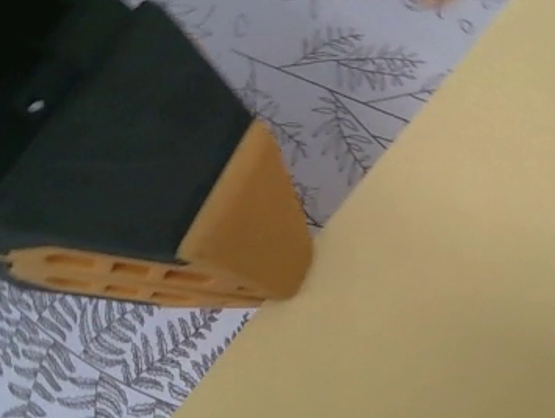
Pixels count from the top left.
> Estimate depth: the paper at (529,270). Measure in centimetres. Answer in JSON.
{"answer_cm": 17}
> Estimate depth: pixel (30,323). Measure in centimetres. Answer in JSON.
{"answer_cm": 24}
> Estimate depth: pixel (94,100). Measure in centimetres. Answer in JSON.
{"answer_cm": 13}
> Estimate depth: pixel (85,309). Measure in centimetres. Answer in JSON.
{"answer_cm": 23}
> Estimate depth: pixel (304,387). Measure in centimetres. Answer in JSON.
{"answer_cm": 18}
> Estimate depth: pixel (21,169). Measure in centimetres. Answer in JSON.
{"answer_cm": 12}
